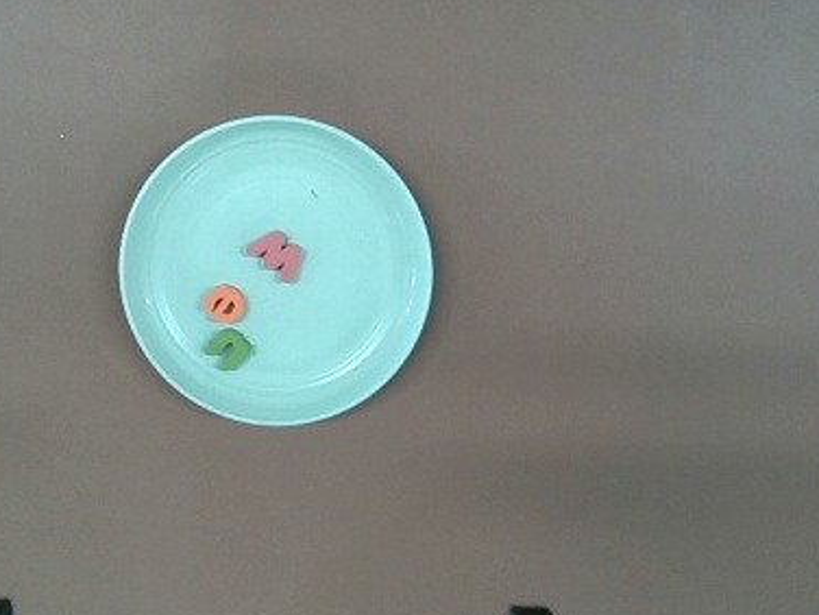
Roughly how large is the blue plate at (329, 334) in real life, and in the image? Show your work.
True span ≈ 19.8 cm
Opposite edges: (120, 270), (432, 270)
Span in the image = 432 - 120 = 312 px
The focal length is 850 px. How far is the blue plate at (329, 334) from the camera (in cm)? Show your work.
Depth = focal length × true span / span in the image = 850 × 19.8 / 312 = 53.9 cm
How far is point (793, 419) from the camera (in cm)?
57.1
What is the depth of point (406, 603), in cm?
60.4
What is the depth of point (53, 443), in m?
0.586
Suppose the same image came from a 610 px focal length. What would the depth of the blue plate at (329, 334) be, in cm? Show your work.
Depth = focal length × true span / span in the image = 610 × 19.8 / 312 = 38.7 cm
